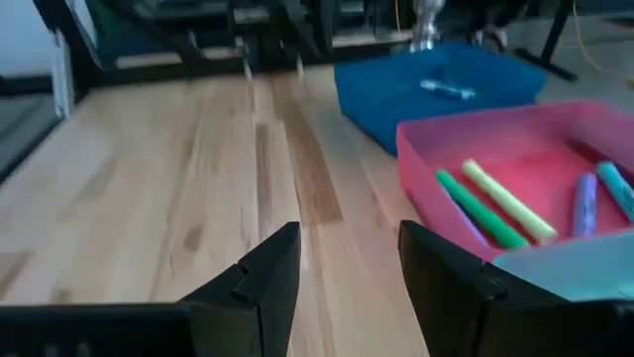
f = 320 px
Looking through the camera, the spot at pixel [31, 188] is about 39 cm away.
In this image, the depth of the spot at pixel [163, 172] is roughly 41 cm.
Between the spot at pixel [426, 187] and the spot at pixel [129, 189], the object deeper in the scene is the spot at pixel [129, 189].
The direct distance between the spot at pixel [129, 189] and the spot at pixel [163, 172] works out to 4 cm.
The distance from the camera to the spot at pixel [92, 143] is 47 cm.
Of the spot at pixel [545, 264] and the spot at pixel [190, 225], the one nearer the lens is the spot at pixel [545, 264].
The distance from the spot at pixel [31, 188] to the spot at pixel [545, 264] is 54 cm.
